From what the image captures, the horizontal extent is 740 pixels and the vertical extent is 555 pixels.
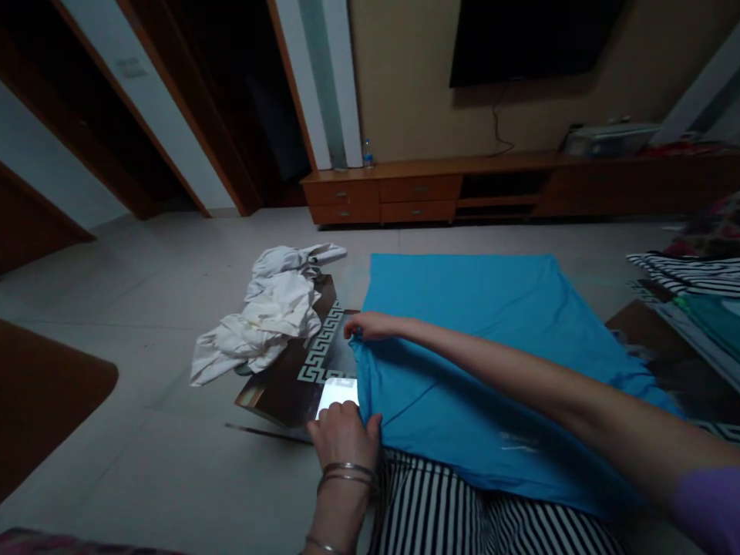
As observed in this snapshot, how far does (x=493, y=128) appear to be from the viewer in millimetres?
1617

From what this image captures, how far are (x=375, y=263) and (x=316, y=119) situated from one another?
1.61 metres

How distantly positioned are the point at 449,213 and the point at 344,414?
5.872 ft

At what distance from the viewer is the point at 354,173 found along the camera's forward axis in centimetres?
184.3

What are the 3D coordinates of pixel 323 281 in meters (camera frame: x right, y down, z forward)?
(-0.156, 0.017, 0.795)

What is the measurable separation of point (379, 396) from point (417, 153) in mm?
1928

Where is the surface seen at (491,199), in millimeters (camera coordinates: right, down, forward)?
(790, -666, 1644)

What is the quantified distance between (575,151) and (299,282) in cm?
181.7

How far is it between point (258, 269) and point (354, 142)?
1.64 metres

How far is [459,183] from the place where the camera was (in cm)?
159.8

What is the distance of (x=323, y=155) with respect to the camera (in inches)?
69.89

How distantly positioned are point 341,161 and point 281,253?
1549mm

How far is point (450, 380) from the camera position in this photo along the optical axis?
1.314 ft

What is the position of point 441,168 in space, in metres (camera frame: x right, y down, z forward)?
(0.486, -0.980, 1.719)

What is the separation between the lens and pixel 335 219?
1.88m

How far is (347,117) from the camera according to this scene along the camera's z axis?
1593 mm

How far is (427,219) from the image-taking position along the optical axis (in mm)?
1839

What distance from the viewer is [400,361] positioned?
1.433ft
